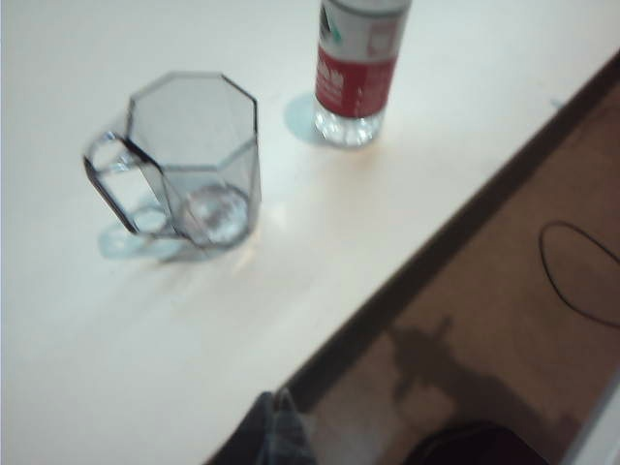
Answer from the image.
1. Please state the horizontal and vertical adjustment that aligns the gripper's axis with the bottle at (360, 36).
0.036 m to the right, 0.051 m up.
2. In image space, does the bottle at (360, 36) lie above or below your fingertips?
Above.
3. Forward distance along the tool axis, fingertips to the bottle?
0.272 m.
